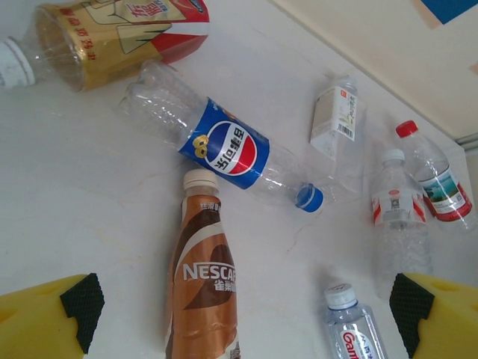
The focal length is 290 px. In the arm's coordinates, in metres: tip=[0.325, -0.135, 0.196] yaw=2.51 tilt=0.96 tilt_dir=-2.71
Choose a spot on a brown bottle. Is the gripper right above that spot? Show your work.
Brown bottle: pixel (203, 292)
Going straight down, the gripper lands at: (116, 288)
Offset right in the image: about 0.048 m
Offset up in the image: about -0.002 m
Image right, in the arm's axes = (cos(yaw), sin(yaw)) = (cos(2.51), sin(2.51)) = (-0.807, 0.590)
Image up, in the arm's axes = (-sin(yaw), cos(yaw)) = (-0.590, -0.807)
Move = offset right * image right + offset up * image up = 0.048 * (-0.807, 0.590) + (-0.002) * (-0.590, -0.807) = (-0.038, 0.030) m
New position = tip + move = (0.325, -0.135) + (-0.038, 0.030) = (0.287, -0.105) m
Distance to move = sqrt((-0.038)^2 + 0.030^2) = 0.048 m
Lined up (within 0.02 m)? 0.048 >= 0.02, so no
